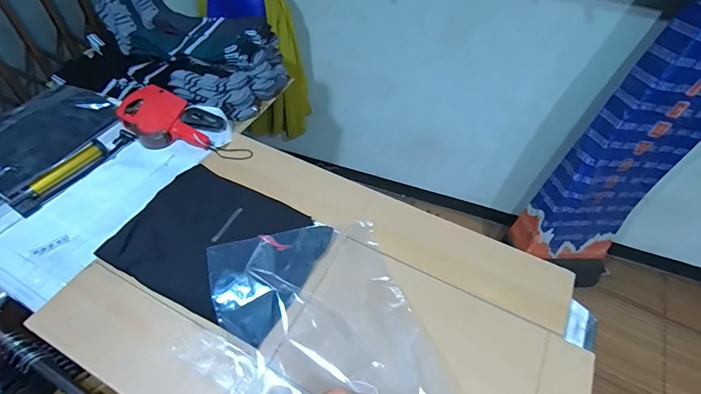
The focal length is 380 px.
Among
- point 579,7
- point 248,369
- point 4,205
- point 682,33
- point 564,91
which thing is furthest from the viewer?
point 564,91

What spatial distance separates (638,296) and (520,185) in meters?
0.726

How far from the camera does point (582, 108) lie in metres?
1.528

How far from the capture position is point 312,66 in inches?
72.70

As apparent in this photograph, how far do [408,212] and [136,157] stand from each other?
590 mm

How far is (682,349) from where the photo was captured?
5.379 ft

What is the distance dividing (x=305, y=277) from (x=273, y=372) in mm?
155

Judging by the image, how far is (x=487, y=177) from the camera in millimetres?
1850

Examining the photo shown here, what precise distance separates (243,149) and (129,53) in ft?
1.943

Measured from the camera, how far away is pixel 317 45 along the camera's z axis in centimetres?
178.8

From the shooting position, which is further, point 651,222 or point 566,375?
point 651,222

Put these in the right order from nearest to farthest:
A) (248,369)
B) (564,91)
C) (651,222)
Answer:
(248,369) < (564,91) < (651,222)

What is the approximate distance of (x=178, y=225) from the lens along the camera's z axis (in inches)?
27.81

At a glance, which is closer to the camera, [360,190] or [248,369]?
[248,369]

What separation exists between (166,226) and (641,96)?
54.17 inches

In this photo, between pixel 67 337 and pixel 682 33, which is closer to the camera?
pixel 67 337

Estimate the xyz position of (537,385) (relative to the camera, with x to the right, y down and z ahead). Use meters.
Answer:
(0.274, 0.276, 0.558)

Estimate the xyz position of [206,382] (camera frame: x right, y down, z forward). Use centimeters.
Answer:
(-20.6, 26.6, 54.6)

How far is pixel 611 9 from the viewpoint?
4.330 ft

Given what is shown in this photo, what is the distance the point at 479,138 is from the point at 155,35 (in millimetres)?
1382

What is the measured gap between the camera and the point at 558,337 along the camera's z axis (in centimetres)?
60.4

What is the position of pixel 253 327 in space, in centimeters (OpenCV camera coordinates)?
(-14.5, 19.5, 57.1)

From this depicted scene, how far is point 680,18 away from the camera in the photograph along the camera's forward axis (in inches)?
42.32
